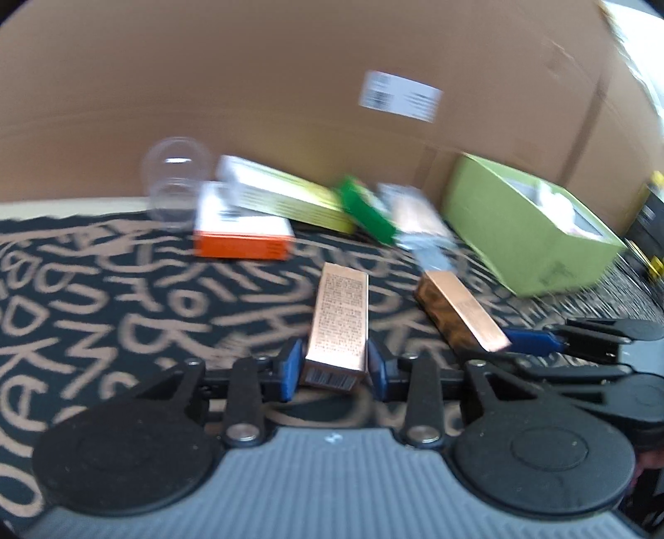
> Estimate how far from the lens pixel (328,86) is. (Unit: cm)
Estimated at 25.1 cm.
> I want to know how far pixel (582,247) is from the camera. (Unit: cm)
I'd estimate 26.3 cm.
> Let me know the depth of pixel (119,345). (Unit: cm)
Its depth is about 13.7 cm.
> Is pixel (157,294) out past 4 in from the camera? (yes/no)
yes
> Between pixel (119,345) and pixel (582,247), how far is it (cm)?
Roughly 42.3 cm in a straight line.
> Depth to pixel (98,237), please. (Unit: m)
Looks like 0.193 m.
